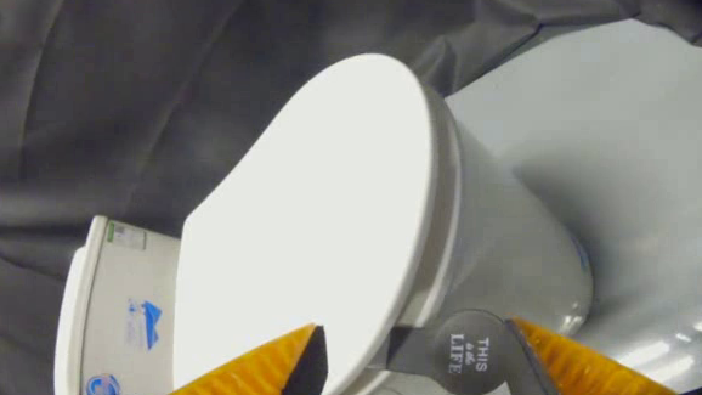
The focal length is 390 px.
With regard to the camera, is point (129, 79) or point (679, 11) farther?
point (129, 79)

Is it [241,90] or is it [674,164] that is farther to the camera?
[241,90]

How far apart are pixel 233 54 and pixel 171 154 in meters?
0.389

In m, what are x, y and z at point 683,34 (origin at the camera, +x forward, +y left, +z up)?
(0.450, -0.587, 0.336)

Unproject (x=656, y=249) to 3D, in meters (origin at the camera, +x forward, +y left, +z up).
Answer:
(0.401, -0.401, -0.090)

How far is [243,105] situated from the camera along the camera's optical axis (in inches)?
37.99

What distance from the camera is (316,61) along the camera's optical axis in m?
0.910

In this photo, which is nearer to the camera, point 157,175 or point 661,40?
point 661,40

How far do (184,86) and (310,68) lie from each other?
1.069 ft

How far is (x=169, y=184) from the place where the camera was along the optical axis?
3.664 feet

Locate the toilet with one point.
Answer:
(503, 242)

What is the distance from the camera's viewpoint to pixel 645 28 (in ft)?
1.718

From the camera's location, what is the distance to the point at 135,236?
0.554 meters

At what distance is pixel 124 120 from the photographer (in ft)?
2.940

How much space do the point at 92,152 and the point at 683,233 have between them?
4.370ft

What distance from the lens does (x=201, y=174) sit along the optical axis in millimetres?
1117

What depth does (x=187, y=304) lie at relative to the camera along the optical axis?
0.438 meters
